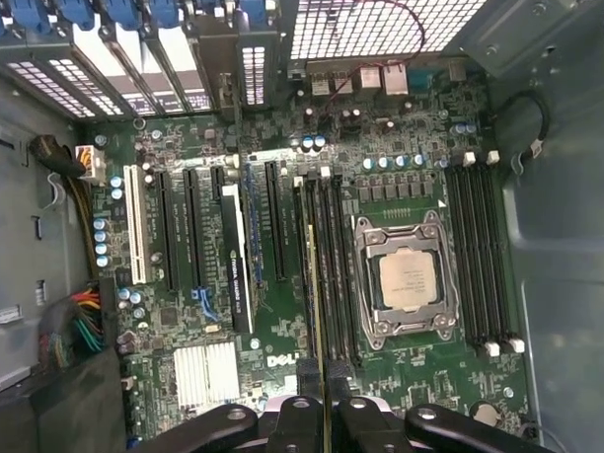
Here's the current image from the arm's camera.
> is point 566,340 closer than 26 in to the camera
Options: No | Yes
Yes
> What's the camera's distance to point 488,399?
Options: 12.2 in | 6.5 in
12.2 in
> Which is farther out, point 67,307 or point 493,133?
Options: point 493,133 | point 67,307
point 493,133
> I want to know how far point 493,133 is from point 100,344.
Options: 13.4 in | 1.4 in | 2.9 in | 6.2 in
13.4 in
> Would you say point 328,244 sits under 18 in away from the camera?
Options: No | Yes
Yes
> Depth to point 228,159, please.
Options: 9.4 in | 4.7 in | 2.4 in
9.4 in
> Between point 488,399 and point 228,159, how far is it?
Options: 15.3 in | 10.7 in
10.7 in
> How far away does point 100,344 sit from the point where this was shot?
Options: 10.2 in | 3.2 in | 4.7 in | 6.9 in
10.2 in
